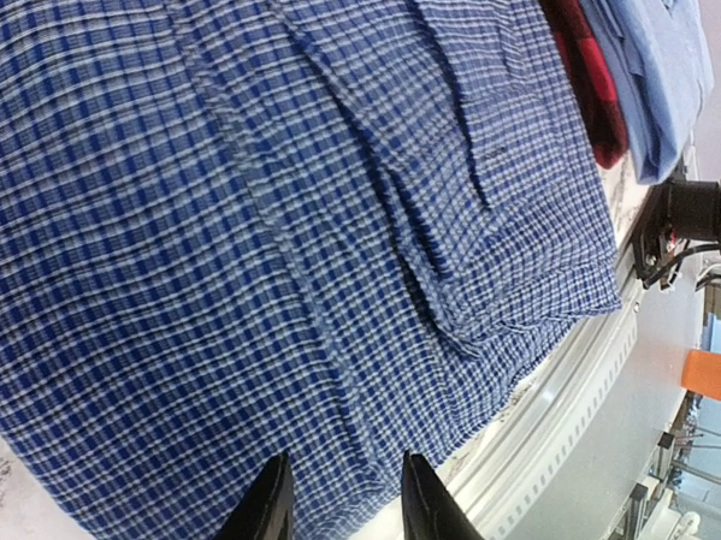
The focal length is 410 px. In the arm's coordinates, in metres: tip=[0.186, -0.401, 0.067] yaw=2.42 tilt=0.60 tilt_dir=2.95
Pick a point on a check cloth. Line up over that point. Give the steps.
Check cloth: at (276, 209)
Spot straight below the gripper: (273, 396)
Gap right in the picture ≈ 0.005 m
Gap up in the picture ≈ 0.066 m
Picture right, in the arm's axes = (cos(yaw), sin(yaw)) = (cos(2.42), sin(2.42)) = (-0.751, 0.661)
Picture up, in the arm's axes = (-sin(yaw), cos(yaw)) = (-0.661, -0.751)
Move = gap right × picture right + gap up × picture up = 0.005 × (-0.751, 0.661) + 0.066 × (-0.661, -0.751) = (-0.047, -0.046) m
Goal = tip + move = (0.186, -0.401) + (-0.047, -0.046) = (0.139, -0.447) m
Distance to move = √((-0.047)² + (-0.046)²) = 0.066 m
Lined up before the move (within 0.02 m)? 0.066 ≥ 0.02, so no
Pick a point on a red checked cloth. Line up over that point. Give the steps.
Red checked cloth: at (589, 73)
Spot straight below the gripper: (273, 396)
Gap right in the picture ≈ 0.184 m
Gap up in the picture ≈ 0.145 m
Picture right, in the arm's axes = (cos(yaw), sin(yaw)) = (cos(2.42), sin(2.42)) = (-0.751, 0.661)
Picture up, in the arm's axes = (-sin(yaw), cos(yaw)) = (-0.661, -0.751)
Move = gap right × picture right + gap up × picture up = 0.184 × (-0.751, 0.661) + 0.145 × (-0.661, -0.751) = (-0.234, 0.013) m
Goal = tip + move = (0.186, -0.401) + (-0.234, 0.013) = (-0.048, -0.388) m
Distance to move = √((-0.234)² + 0.013²) = 0.234 m
Lined up before the move (within 0.02 m)? 0.234 ≥ 0.02, so no
